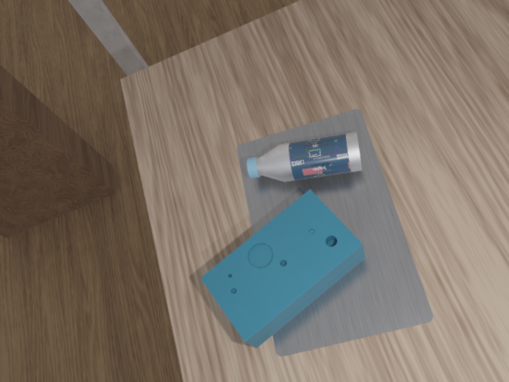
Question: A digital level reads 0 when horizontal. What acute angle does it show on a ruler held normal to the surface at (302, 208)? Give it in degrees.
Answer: 90

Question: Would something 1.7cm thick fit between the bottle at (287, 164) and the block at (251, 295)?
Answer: yes

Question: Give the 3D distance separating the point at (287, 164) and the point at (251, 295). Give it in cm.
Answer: 18.8

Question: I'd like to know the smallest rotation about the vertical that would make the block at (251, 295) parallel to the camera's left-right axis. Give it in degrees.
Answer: 36

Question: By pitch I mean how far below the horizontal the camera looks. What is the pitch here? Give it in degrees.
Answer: 61

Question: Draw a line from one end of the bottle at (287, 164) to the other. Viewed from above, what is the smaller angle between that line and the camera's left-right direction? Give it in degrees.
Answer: 2

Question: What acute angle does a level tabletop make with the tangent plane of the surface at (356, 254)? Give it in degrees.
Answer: 89

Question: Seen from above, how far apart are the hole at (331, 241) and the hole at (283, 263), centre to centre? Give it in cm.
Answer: 6.6

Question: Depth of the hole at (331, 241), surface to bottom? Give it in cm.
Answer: 1.6

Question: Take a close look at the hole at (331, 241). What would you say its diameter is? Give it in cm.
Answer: 1.5

